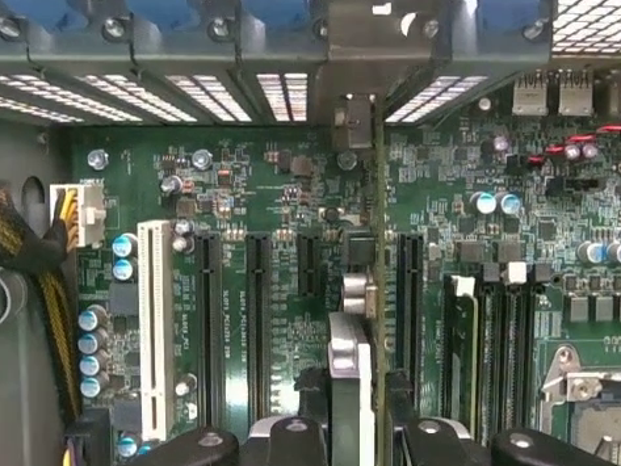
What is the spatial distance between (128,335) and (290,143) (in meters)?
0.103

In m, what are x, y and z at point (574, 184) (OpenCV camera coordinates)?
(0.103, -0.019, 0.198)

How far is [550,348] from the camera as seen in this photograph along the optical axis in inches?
8.47

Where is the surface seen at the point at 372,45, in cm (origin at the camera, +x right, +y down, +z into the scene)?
(1.2, -3.7, 10.1)

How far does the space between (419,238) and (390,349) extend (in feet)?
0.158

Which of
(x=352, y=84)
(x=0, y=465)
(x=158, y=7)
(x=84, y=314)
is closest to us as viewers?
(x=158, y=7)

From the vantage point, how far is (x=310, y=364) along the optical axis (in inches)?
8.45

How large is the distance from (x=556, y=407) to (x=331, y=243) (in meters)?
0.118

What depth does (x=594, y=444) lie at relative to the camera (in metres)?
0.217

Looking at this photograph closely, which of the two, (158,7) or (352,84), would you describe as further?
(352,84)

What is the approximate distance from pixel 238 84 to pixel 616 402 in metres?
0.203

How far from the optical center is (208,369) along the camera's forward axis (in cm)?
21.3

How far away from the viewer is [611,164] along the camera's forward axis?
20.9 centimetres

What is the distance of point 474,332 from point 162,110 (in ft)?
0.431

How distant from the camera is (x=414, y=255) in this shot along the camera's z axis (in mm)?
204

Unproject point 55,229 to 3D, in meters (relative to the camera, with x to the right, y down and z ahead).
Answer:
(-0.083, -0.001, 0.169)

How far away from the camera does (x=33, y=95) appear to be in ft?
0.449

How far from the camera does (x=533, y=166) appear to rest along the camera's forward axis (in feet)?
0.632

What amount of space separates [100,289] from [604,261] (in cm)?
20.9

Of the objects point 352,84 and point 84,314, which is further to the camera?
point 84,314

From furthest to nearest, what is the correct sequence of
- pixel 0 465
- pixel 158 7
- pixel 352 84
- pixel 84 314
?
pixel 84 314
pixel 0 465
pixel 352 84
pixel 158 7

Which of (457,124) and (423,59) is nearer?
(423,59)

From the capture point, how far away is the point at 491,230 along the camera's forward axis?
21.0cm
